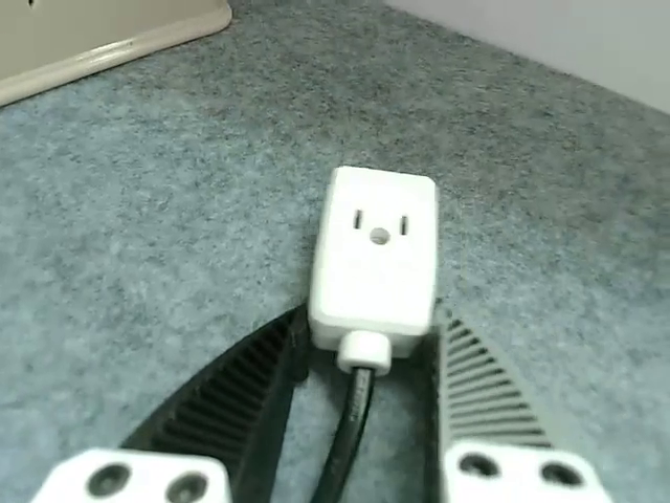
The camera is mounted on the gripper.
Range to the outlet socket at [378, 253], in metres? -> 0.129 metres, roughly.
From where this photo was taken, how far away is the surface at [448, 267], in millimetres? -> Its depth is about 159 millimetres.
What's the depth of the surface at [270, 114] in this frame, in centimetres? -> Approximately 20.4 centimetres.
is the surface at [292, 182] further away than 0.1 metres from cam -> yes
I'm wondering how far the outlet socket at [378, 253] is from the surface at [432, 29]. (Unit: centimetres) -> Close to 18.3 centimetres.
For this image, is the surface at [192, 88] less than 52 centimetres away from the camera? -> yes
